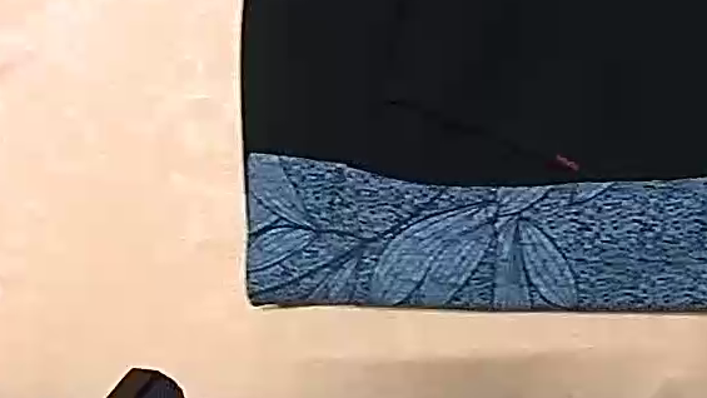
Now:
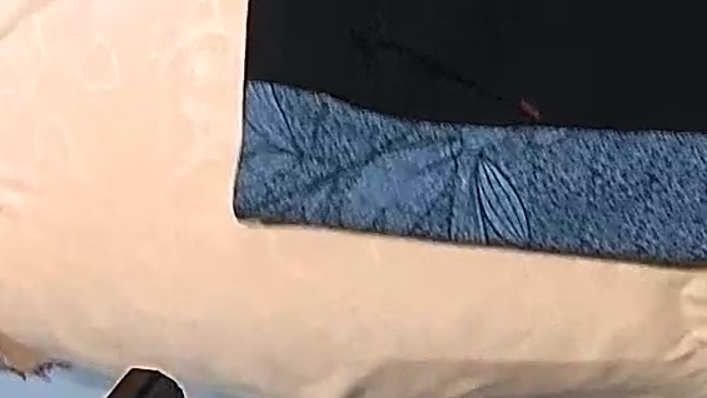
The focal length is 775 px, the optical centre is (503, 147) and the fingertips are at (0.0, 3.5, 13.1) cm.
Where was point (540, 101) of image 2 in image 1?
[574, 153]
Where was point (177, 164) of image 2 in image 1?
[174, 245]
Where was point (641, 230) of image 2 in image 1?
[696, 282]
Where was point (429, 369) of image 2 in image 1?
out of view
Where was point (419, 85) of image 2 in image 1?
[438, 144]
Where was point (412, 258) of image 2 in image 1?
[449, 330]
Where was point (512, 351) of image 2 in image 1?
out of view
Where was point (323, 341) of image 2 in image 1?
out of view
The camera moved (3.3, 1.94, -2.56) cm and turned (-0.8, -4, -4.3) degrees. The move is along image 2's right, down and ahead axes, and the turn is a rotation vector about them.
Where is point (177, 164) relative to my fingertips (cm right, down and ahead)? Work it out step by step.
Match in image 1: (174, 245)
Lens distortion: large, but it mostly cancels out here
Corrected for the turn = (174, 245) rotated by (0.8, 4, 4.3) degrees = (231, 209)
Parallax in x = 231 − 177 = 54 px
Pixels from centre = 231 − 503 = -272 px
Depth = (focal length × move right − pixels from centre × move ahead) / parallax = (775 × 3.3 − (-272) × (-2.56)) / 54 = (2557.5 − 696.32) / 54 = 1861.18 / 54 = 34.5 cm
Right of the camera ≈ -15.5 cm
Down from the camera ≈ 0.8 cm
Offset = (right, down, depth) − fingertips = (-15.5, 0.8, 34.5) − (0.0, 3.5, 13.1) = (-15.5, -2.7, 21.4) cm
Between the fingers? no
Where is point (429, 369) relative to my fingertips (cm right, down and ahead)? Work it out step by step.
Match in image 1: out of view, so can't triangulate
Depth ≈ 35.2 cm
Right of the camera ≈ -3.5 cm
Down from the camera ≈ 10.4 cm
Offset = (right, down, depth) − fingertips = (-3.5, 10.4, 35.2) − (0.0, 3.5, 13.1) = (-3.5, 6.9, 22.1) cm
Between the fingers? no
